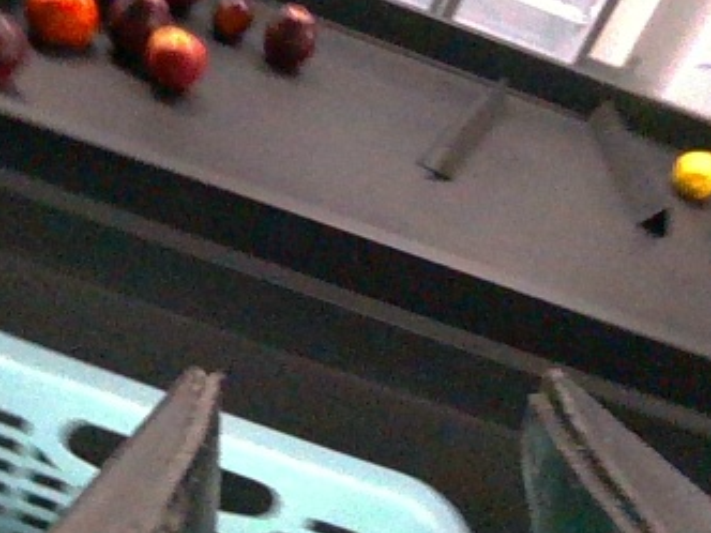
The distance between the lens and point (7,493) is 428 millimetres.
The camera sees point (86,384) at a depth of 393 millimetres.
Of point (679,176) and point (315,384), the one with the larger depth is point (679,176).
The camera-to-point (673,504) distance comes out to 77 millimetres.
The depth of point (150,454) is 79 millimetres.
